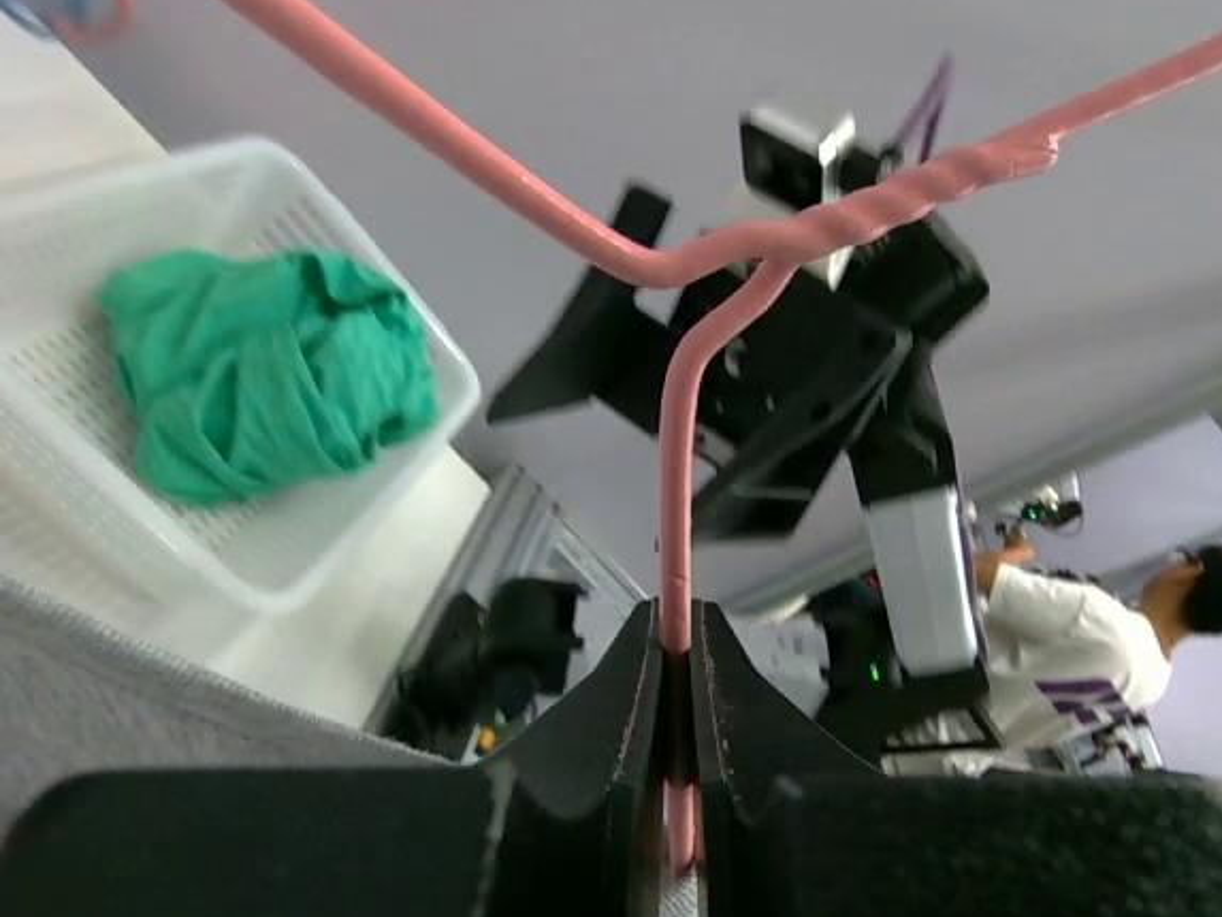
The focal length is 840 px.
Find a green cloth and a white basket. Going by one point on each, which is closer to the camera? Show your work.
Green cloth: at (271, 372), depth ≈ 55.5 cm
White basket: at (82, 527), depth ≈ 49.3 cm
Comparison: 49.3 < 55.5
Closer to the camera: white basket
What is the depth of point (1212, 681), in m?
3.373
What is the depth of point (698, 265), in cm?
11.7
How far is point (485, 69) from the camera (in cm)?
69.6
